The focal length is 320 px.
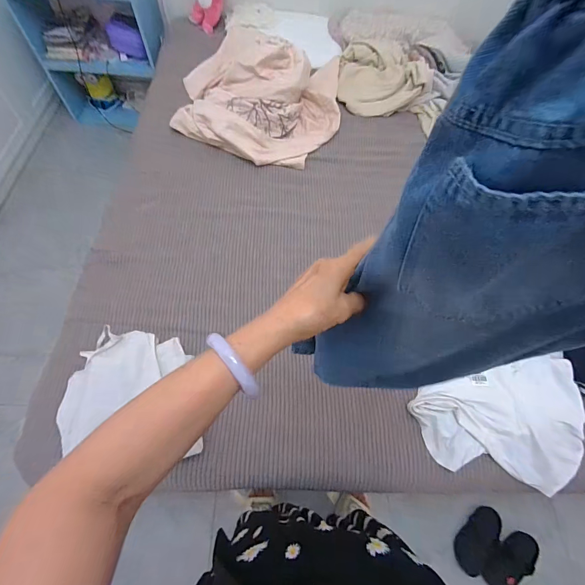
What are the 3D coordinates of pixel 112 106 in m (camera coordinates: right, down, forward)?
(-1.094, -1.133, 1.921)

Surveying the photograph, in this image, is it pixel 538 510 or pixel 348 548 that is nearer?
pixel 348 548

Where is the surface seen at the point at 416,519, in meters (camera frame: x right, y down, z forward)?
(0.425, 0.774, 1.079)

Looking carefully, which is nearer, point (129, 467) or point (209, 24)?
point (129, 467)

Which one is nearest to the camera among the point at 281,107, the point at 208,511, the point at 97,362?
the point at 97,362

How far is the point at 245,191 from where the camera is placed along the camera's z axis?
1109mm

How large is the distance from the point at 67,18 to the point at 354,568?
95.77 inches

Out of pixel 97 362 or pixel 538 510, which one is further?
pixel 538 510

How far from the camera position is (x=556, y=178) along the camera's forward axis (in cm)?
13.7

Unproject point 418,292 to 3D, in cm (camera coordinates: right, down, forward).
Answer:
(9.8, 0.0, 24.7)

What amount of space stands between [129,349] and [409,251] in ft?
2.32

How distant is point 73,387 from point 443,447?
0.84m

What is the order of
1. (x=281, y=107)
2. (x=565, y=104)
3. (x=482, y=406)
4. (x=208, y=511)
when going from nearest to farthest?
(x=565, y=104) < (x=482, y=406) < (x=208, y=511) < (x=281, y=107)

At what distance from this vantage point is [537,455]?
0.73 metres

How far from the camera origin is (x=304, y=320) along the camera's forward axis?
0.930ft

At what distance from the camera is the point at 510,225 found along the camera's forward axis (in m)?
0.16

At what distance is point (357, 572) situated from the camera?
34.9 cm

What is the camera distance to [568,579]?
1.04m

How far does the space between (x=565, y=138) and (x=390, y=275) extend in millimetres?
140

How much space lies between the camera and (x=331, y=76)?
52.64 inches

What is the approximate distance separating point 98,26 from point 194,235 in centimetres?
151.9

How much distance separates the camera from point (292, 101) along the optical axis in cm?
114.6

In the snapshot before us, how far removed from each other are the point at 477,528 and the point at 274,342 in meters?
1.27
